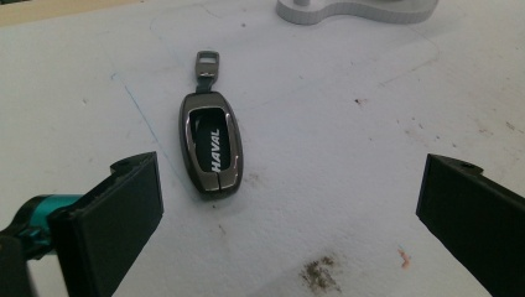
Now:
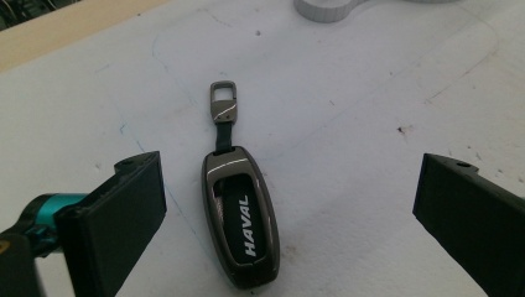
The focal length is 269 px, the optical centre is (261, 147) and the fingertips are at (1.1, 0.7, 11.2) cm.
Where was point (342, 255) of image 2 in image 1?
[299, 185]
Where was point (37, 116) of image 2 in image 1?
[35, 60]
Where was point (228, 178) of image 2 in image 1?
[204, 116]
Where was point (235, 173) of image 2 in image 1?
[210, 110]
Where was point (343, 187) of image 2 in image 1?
[305, 136]
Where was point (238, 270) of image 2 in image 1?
[203, 178]
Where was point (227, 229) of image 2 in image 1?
[198, 151]
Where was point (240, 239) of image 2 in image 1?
[208, 159]
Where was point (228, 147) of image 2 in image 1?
[207, 91]
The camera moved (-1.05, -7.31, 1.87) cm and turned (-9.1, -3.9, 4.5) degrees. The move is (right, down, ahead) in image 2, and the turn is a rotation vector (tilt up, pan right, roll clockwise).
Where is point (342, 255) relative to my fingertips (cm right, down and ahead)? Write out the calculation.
Match in image 1: (299, 185)
Lens distortion: small
Corrected for the turn = (299, 185) rotated by (9.1, 3.9, -4.5) degrees = (319, 138)
Shift in y = 138 - 255 = -117 px
Pixels from centre = 138 - 147 = -9 px
Depth = (focal length · move down - pixels from centre · move ahead) / shift = (269 · (-7.31) - (-9) · 1.87) / (-117) = (-1966.39 - (-16.83)) / (-117) = -1949.56 / (-117) = 16.7 cm
Right of the camera = (x - centre x) · depth / focal length = (342 - 261) · 16.7 / 269 = 5.0 cm
Down from the camera = (y - centre y) · depth / focal length = (255 - 147) · 16.7 / 269 = 6.7 cm
Offset = (right, down, depth) - fingertips = (5.0, 6.7, 16.7) - (1.1, 0.7, 11.2) = (3.9, 6.0, 5.5) cm
Between the fingers? no
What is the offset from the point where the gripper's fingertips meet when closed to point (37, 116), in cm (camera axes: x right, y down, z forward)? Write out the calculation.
Match in image 1: (35, 60)
Lens distortion: small
Corrected for the turn = (35, 60) rotated by (9.1, 3.9, -4.5) degrees = (45, 34)
Shift in y = 34 - 116 = -82 px
Pixels from centre = 34 - 147 = -113 px
Depth = (focal length · move down - pixels from centre · move ahead) / shift = (269 · (-7.31) - (-113) · 1.87) / (-82) = (-1966.39 - (-211.31)) / (-82) = -1755.08 / (-82) = 21.4 cm
Right of the camera ≈ -18.0 cm
Down from the camera ≈ -2.5 cm
Offset = (right, down, depth) - fingertips = (-18.0, -2.5, 21.4) - (1.1, 0.7, 11.2) = (-19.1, -3.2, 10.2) cm
Between the fingers? no
